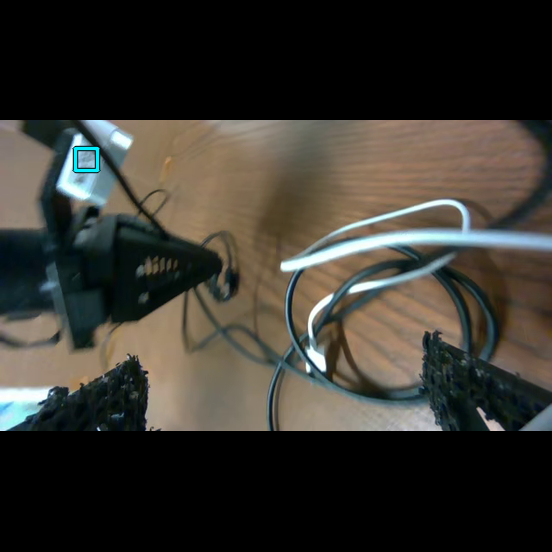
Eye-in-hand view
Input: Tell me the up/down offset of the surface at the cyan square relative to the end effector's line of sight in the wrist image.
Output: 0.065 m up
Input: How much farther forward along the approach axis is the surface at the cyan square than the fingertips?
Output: 0.089 m
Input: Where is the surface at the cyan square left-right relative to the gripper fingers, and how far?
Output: 0.101 m left
